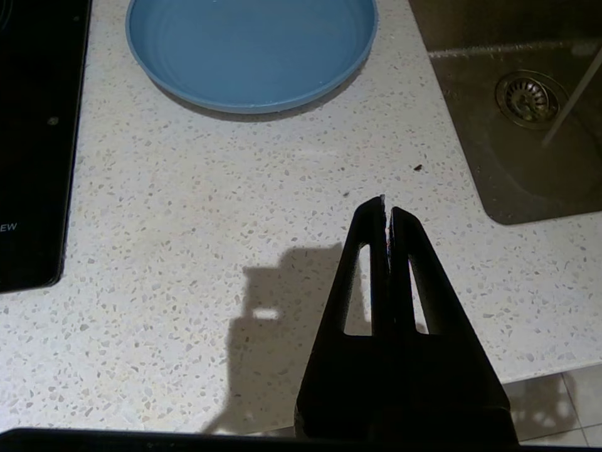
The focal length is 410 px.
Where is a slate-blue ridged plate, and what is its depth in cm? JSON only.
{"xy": [251, 49], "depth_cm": 34.2}
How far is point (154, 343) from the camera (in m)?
0.248
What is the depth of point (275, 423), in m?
0.233
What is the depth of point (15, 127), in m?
0.298
